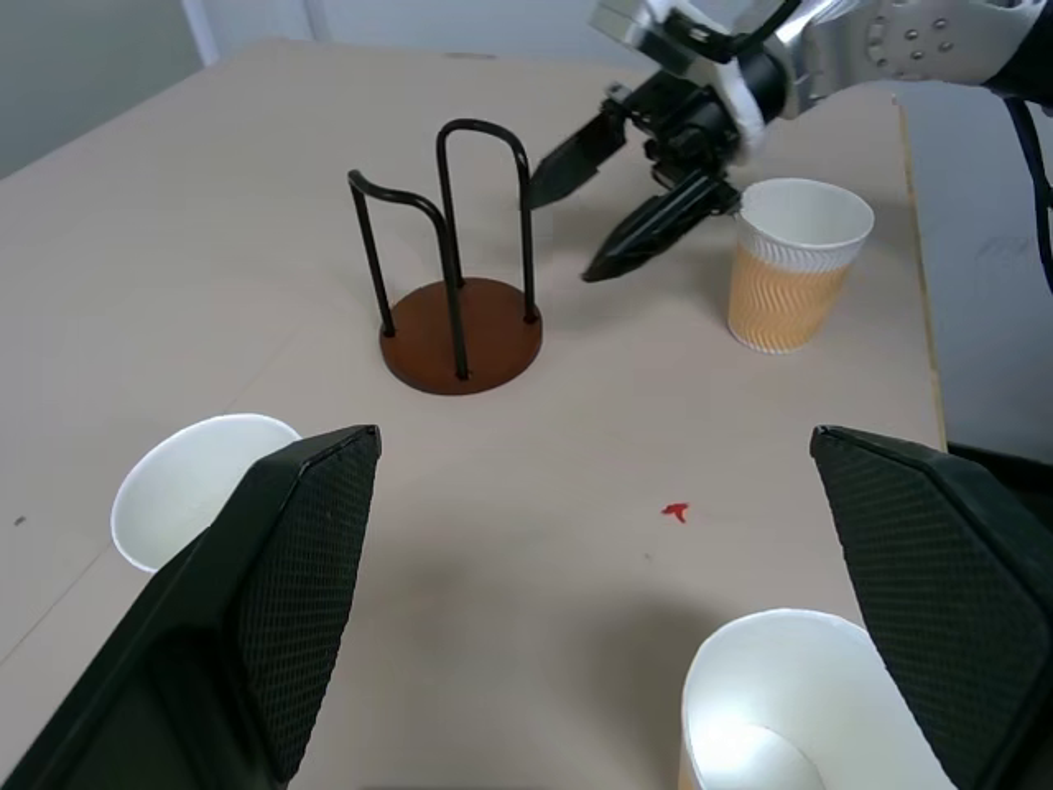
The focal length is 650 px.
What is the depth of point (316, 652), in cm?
7.6
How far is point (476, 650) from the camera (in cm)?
27.7
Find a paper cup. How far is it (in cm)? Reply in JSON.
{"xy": [802, 229], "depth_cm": 38.8}
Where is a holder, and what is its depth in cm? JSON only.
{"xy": [463, 336], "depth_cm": 36.9}
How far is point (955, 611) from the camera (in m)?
0.069
